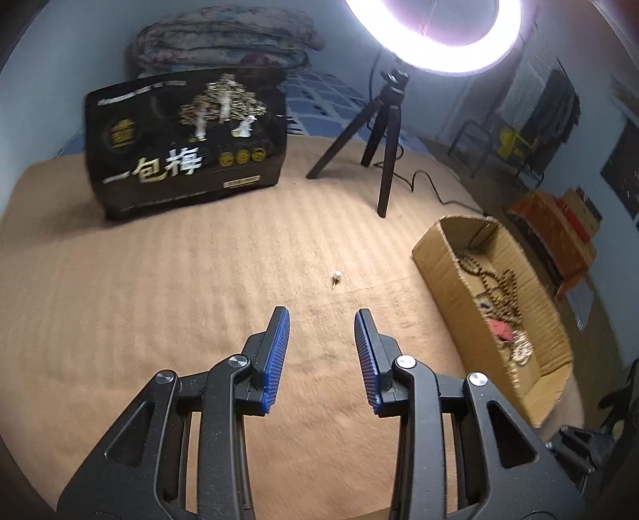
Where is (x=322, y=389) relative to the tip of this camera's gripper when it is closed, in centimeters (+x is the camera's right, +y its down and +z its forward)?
(0.3, 7.5, 4.4)

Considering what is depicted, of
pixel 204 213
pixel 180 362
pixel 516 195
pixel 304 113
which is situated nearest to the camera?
pixel 180 362

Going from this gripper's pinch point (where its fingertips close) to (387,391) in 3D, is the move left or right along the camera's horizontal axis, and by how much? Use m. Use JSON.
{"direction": "right", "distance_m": 0.021}

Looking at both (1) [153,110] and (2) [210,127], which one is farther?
(2) [210,127]

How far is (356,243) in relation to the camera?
29.1 cm

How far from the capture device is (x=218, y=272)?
21.8 centimetres

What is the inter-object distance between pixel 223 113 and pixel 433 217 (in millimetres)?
349

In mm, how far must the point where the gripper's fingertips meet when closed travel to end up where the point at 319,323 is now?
87

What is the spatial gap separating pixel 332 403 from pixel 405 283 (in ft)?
0.512

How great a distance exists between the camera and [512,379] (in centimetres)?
14.5

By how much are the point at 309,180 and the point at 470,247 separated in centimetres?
27.2

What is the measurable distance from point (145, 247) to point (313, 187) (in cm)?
23.5

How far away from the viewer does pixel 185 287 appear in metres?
0.198

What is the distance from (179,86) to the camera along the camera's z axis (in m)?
0.176

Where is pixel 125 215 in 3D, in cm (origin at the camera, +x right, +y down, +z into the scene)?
(-22.7, -4.3, 21.9)

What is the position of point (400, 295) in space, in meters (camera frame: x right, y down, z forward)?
(0.088, 0.046, 0.256)

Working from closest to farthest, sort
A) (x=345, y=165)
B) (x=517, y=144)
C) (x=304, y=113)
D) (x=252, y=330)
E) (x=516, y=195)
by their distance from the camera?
(x=252, y=330), (x=345, y=165), (x=304, y=113), (x=517, y=144), (x=516, y=195)

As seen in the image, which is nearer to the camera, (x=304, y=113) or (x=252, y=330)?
(x=252, y=330)

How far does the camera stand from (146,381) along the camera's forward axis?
0.446 feet

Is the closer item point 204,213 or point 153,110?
point 153,110

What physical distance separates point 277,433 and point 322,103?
0.824 metres

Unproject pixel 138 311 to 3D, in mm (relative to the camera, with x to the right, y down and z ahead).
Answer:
(-159, 51, 169)

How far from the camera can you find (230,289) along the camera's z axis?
21.1 centimetres

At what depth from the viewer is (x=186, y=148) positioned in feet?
0.711

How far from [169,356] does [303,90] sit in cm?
89.9

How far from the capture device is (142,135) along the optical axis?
180 mm

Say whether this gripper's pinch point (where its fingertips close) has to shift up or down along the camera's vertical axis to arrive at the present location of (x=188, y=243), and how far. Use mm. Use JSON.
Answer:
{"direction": "up", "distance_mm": 44}
